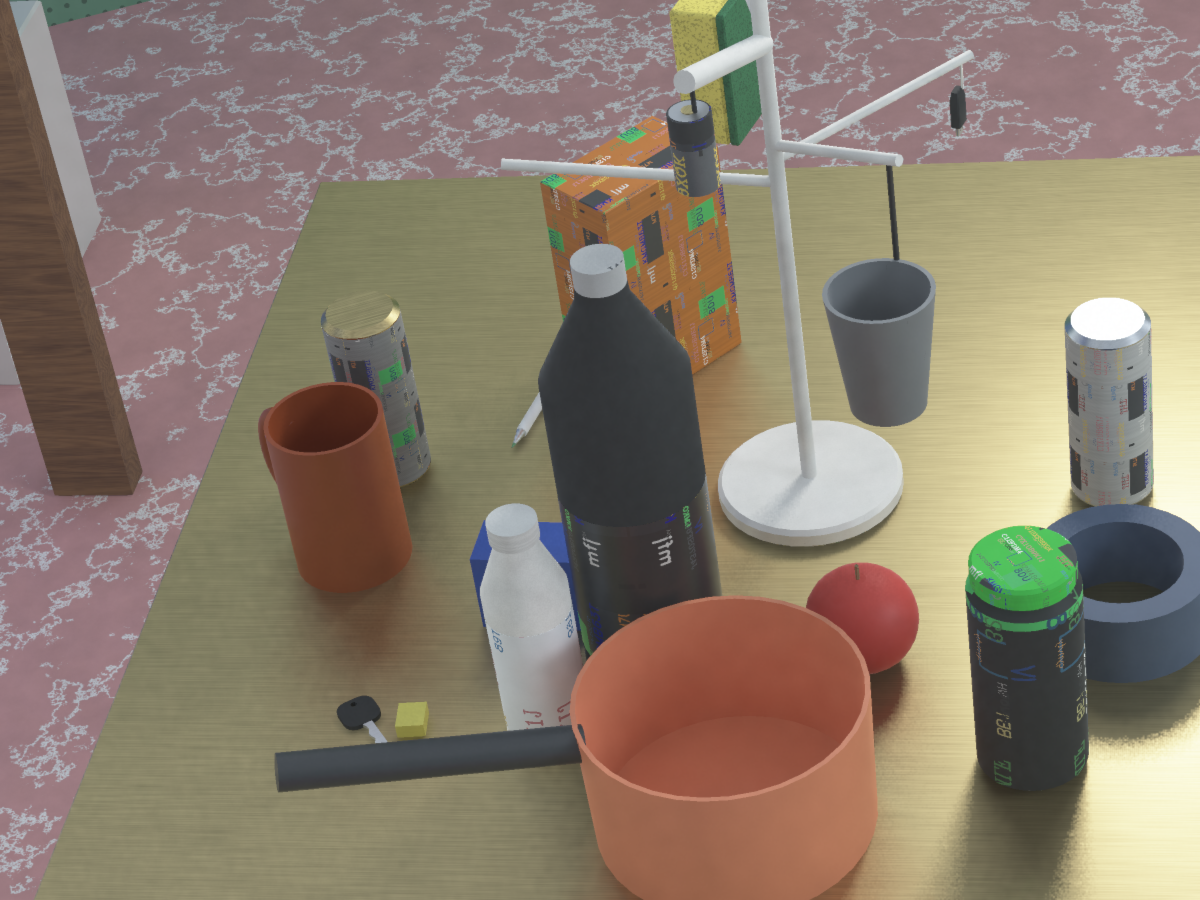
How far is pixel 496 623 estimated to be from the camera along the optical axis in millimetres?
1706

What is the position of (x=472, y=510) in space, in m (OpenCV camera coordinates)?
(-0.085, 0.041, 1.966)

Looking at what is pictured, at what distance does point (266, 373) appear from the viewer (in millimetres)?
2124

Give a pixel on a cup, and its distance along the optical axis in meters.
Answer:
(882, 337), 1.708 meters

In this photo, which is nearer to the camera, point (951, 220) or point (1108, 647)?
point (1108, 647)

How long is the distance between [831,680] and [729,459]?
0.907 ft

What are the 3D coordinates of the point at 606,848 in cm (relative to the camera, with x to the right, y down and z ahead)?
(0.4, 22.7, 167.1)

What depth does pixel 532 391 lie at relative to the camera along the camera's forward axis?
2.064 metres

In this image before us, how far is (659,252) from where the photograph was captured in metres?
1.981

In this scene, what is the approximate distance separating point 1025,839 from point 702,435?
0.443 m

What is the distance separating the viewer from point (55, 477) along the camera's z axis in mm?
3555

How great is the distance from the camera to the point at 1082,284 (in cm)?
208.1

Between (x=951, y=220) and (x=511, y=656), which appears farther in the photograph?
(x=951, y=220)

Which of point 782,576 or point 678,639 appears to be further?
point 782,576

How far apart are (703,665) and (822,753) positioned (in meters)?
0.087

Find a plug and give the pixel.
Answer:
(958, 109)

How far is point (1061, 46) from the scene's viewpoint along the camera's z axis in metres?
4.112

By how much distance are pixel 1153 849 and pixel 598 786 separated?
0.313m

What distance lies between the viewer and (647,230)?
1964 millimetres
